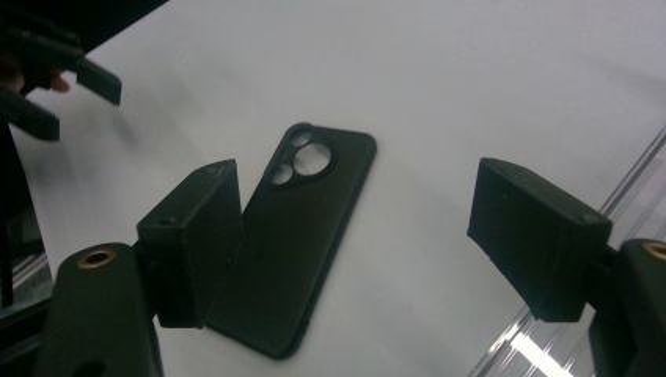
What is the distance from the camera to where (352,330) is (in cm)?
19.3

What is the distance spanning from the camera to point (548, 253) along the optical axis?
0.076m

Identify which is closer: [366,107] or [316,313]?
[316,313]

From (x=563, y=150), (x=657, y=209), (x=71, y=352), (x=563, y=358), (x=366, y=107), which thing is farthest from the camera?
(x=366, y=107)

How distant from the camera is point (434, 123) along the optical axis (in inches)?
9.96

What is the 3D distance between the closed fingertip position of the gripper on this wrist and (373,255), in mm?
108

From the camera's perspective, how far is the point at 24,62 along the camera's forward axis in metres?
0.274

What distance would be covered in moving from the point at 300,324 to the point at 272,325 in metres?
0.017

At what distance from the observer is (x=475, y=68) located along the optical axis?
0.270m

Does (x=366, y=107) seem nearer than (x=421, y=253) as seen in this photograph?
No

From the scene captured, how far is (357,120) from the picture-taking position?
0.903 ft

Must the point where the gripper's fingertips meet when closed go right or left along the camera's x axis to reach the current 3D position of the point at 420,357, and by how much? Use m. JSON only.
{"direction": "right", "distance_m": 0.037}

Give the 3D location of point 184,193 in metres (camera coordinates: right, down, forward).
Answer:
(-0.036, 0.001, 0.084)

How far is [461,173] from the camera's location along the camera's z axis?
22.5 cm

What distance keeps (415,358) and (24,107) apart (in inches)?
11.50

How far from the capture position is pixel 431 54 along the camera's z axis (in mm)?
292

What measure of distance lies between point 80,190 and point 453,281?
0.343m

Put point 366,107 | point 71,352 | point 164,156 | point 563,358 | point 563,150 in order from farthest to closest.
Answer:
point 164,156 → point 366,107 → point 563,150 → point 563,358 → point 71,352

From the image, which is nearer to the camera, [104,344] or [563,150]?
[104,344]

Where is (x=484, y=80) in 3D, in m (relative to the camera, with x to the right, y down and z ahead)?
(0.117, -0.083, 0.261)

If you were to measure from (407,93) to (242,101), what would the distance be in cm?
15.7

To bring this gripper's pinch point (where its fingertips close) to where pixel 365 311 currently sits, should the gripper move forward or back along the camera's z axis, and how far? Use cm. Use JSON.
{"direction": "forward", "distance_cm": 8.4}

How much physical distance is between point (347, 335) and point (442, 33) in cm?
26.2

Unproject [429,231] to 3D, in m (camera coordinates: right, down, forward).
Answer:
(0.061, 0.026, 0.211)

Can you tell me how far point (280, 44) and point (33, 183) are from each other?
29.9 cm

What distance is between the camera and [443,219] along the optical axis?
8.38 inches

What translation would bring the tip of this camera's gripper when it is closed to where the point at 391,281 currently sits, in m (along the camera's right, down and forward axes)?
(0.027, 0.046, 0.089)
